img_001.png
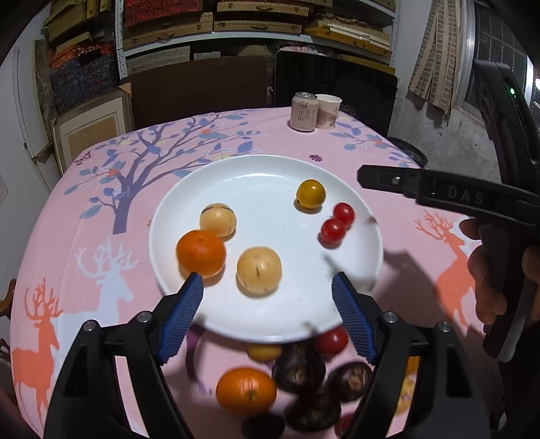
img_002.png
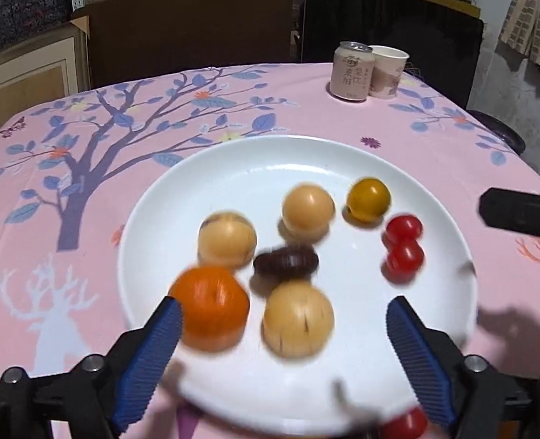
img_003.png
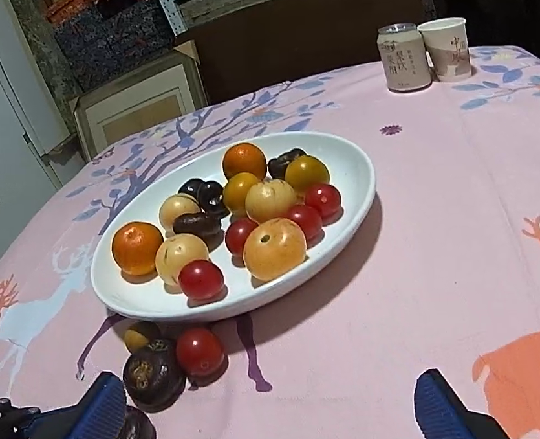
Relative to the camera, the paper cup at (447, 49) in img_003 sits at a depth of 47.3 cm.
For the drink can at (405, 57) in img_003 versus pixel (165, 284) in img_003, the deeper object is the drink can at (405, 57) in img_003.
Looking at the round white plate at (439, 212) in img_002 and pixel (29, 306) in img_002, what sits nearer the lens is pixel (29, 306) in img_002.
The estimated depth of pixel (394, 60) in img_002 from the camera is 42.4 cm.
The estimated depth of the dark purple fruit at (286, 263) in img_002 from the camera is 18.6 cm.
